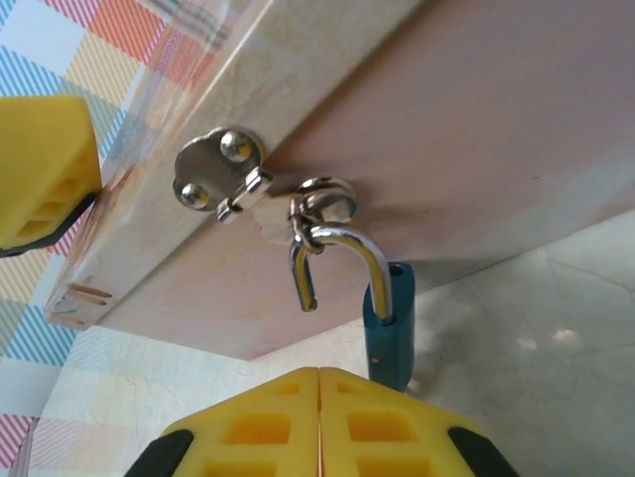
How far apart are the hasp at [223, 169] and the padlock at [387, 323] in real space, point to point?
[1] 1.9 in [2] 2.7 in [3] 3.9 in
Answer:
[1]
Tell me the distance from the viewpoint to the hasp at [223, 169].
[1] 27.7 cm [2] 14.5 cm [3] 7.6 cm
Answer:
[3]
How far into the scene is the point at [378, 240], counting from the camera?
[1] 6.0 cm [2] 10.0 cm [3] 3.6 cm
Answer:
[2]
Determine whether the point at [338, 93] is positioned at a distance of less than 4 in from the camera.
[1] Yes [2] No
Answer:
[1]
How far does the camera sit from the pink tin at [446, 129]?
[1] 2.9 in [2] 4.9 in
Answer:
[1]
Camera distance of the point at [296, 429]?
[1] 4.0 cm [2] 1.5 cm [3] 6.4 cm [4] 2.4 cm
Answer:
[3]
